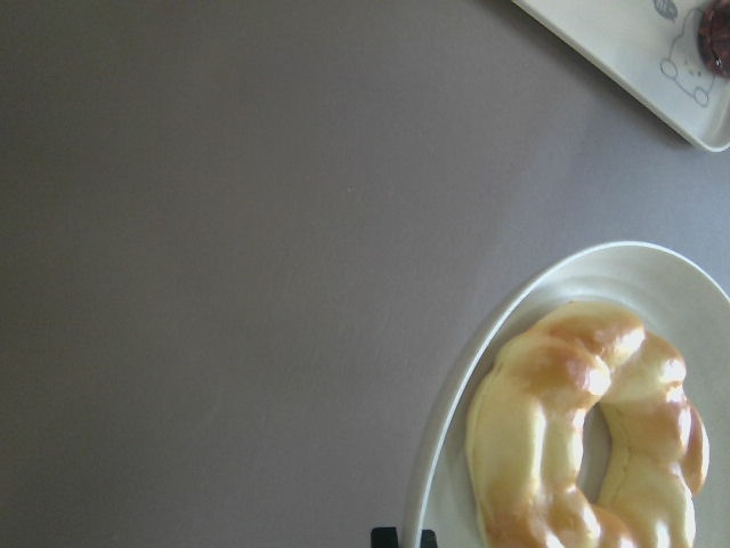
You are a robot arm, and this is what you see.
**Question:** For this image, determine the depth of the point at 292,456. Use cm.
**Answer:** ~31.2 cm

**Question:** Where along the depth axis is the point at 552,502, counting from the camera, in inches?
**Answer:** ~5.9 in

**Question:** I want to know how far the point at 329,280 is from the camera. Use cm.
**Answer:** ~31.2 cm

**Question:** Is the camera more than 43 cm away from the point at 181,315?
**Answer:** no

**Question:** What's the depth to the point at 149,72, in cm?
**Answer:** ~26.6 cm

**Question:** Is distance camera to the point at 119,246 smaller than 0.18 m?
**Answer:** no

